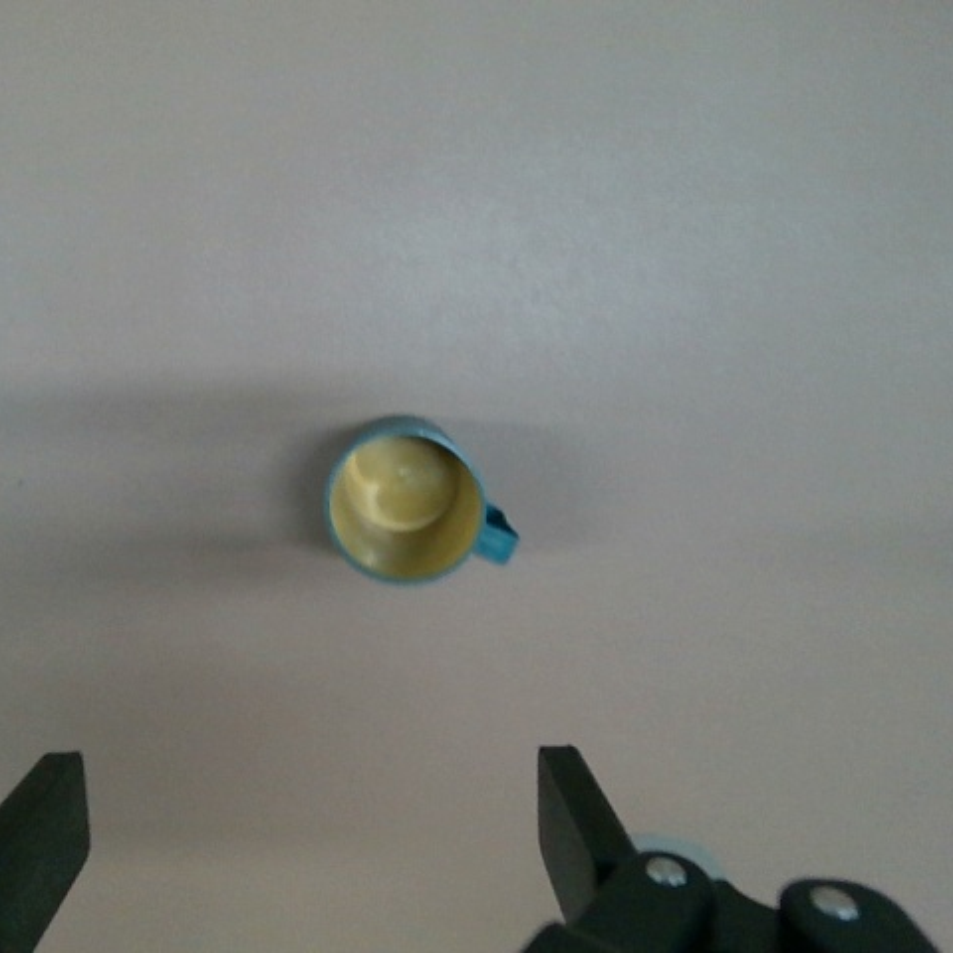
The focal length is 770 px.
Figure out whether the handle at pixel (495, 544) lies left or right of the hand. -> Right.
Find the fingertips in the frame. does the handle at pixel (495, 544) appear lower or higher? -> Higher.
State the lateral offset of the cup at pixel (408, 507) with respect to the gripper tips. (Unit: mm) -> Right 40 mm.
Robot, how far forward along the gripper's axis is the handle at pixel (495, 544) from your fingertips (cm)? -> 29.7 cm.
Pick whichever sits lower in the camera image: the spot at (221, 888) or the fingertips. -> The spot at (221, 888).
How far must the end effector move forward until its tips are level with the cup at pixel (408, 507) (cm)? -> 32.9 cm.
